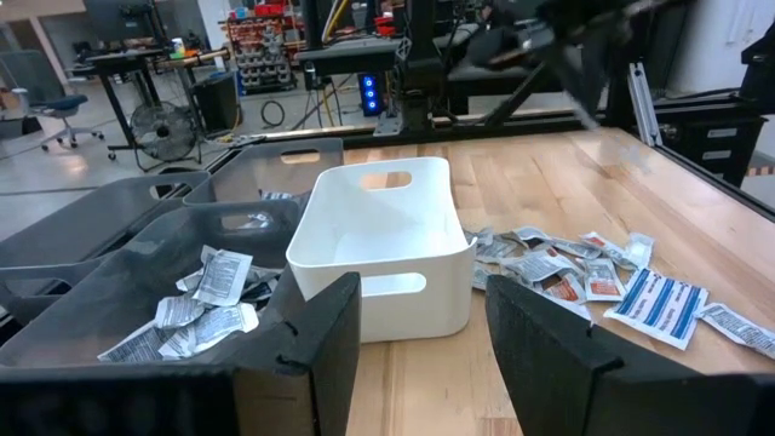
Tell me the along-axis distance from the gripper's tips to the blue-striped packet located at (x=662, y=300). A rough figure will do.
Roughly 17 centimetres ahead of the tips.
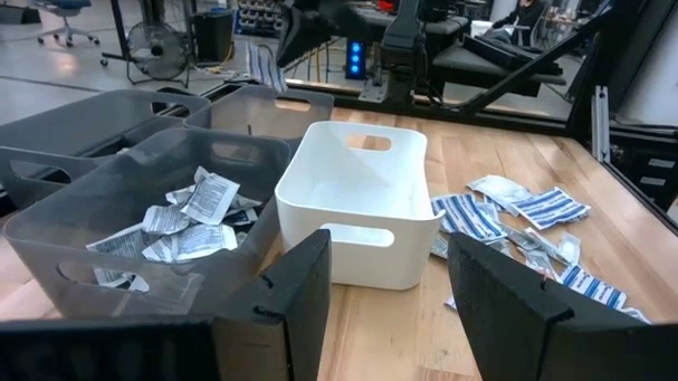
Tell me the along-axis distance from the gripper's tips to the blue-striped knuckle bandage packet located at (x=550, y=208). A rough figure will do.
Roughly 33 centimetres ahead of the tips.
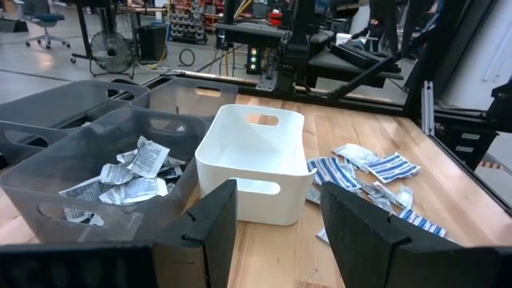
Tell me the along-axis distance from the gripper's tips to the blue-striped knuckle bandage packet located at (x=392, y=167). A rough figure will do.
Roughly 33 centimetres ahead of the tips.
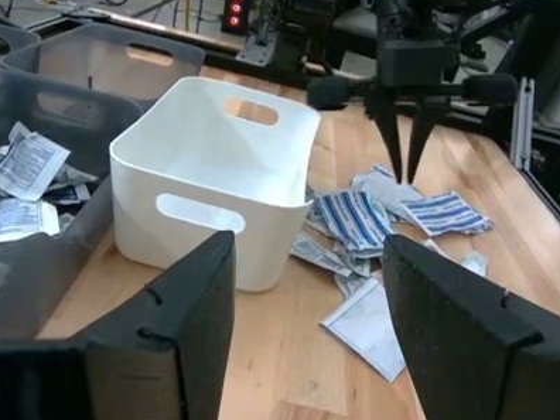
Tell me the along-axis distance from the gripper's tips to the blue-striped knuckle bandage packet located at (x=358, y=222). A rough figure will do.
Roughly 28 centimetres ahead of the tips.
